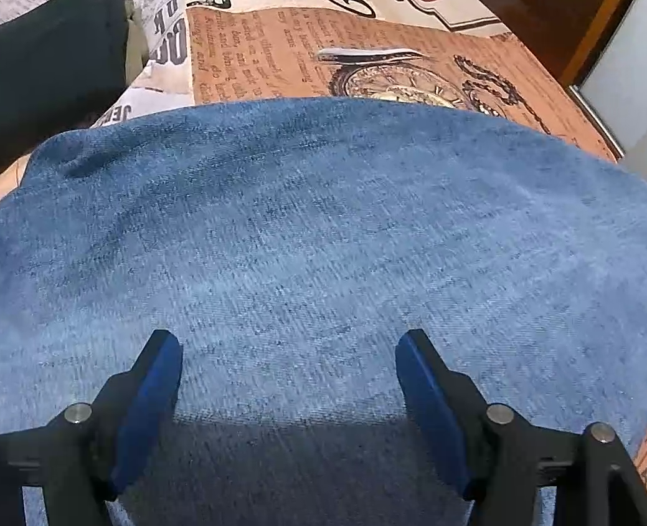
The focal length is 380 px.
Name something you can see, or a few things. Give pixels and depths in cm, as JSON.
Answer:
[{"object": "bed", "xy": [348, 25], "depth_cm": 29.3}, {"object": "black folded garment", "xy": [26, 81], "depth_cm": 20.6}]

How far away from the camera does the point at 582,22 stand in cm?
126.5

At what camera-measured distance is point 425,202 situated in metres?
0.158

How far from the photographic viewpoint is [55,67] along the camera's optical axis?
0.211 meters

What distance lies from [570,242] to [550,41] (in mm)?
1942

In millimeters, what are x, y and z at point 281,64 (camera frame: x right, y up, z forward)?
(-29, 147, 255)

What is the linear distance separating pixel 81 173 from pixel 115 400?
114mm

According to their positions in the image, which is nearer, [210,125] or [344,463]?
[344,463]

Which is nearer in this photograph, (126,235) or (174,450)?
(174,450)

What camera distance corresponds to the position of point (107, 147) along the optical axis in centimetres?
14.1

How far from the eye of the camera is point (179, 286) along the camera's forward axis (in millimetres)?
129

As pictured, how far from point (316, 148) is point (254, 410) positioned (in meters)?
0.110

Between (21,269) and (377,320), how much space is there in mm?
146

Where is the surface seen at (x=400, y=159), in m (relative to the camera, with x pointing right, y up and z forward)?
(0.036, 0.047, 0.170)

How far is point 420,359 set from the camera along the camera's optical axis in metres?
0.098

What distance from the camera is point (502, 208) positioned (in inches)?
6.52

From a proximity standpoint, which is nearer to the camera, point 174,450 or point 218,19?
point 174,450

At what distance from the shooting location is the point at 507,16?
4.708ft
